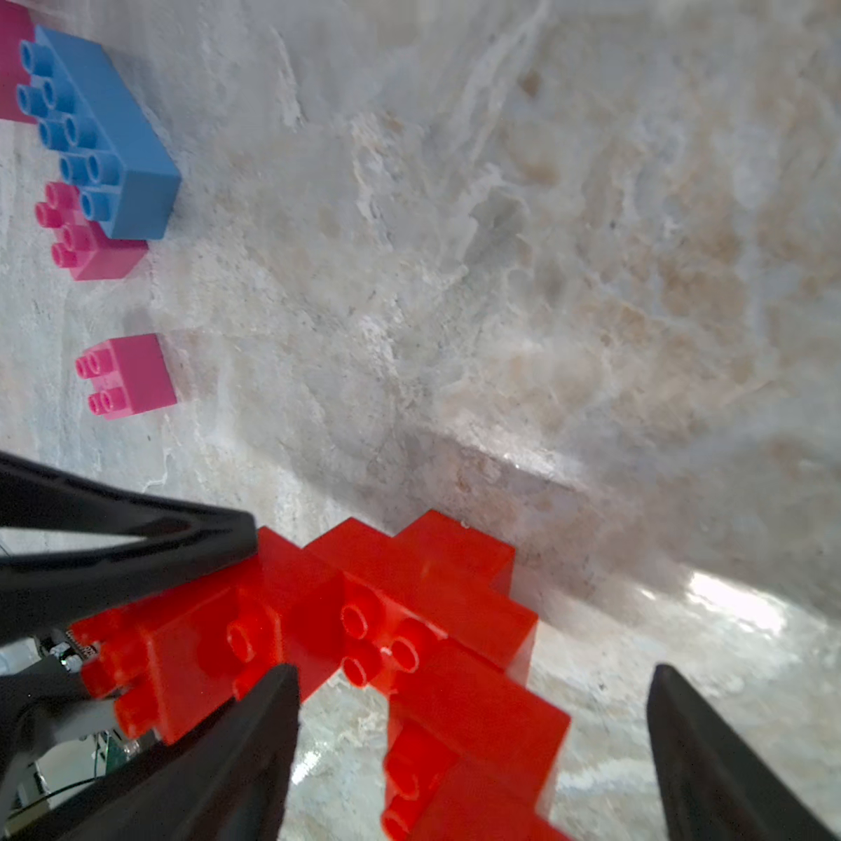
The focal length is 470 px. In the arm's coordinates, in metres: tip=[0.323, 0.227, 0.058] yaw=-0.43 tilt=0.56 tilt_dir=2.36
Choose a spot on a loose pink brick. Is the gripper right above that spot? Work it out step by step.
Loose pink brick: at (128, 375)
Where the gripper would land: (485, 690)
Error right in the picture ≈ -0.196 m
Error up in the picture ≈ 0.036 m
Picture right, in the arm's axes = (cos(yaw), sin(yaw)) = (cos(-0.43), sin(-0.43)) = (0.909, -0.417)
Picture up, in the arm's axes = (-sin(yaw), cos(yaw)) = (0.417, 0.909)
Move = error right × picture right + error up × picture up = -0.196 × (0.909, -0.417) + 0.036 × (0.417, 0.909) = (-0.163, 0.114) m
New position = tip + move = (0.323, 0.227) + (-0.163, 0.114) = (0.160, 0.341) m
Length of the move = √((-0.163)² + 0.114²) = 0.199 m
Lined up (within 0.02 m)? 0.199 ≥ 0.02, so no
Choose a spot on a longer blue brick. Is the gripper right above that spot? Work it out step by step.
Longer blue brick: at (100, 138)
Where the gripper would land: (485, 690)
Error right in the picture ≈ -0.171 m
Error up in the picture ≈ 0.118 m
Picture right, in the arm's axes = (cos(yaw), sin(yaw)) = (cos(-0.43), sin(-0.43)) = (0.909, -0.417)
Picture up, in the arm's axes = (-sin(yaw), cos(yaw)) = (0.417, 0.909)
Move = error right × picture right + error up × picture up = -0.171 × (0.909, -0.417) + 0.118 × (0.417, 0.909) = (-0.106, 0.179) m
New position = tip + move = (0.323, 0.227) + (-0.106, 0.179) = (0.217, 0.406) m
Length of the move = √((-0.106)² + 0.179²) = 0.208 m
Lined up (within 0.02 m)? 0.208 ≥ 0.02, so no
